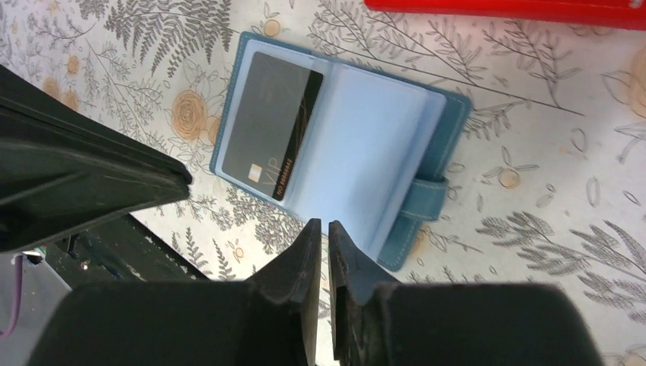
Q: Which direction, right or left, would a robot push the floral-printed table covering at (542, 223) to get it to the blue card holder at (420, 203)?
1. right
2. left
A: 2
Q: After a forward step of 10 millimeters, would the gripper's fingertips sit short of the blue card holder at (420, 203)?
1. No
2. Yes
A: 2
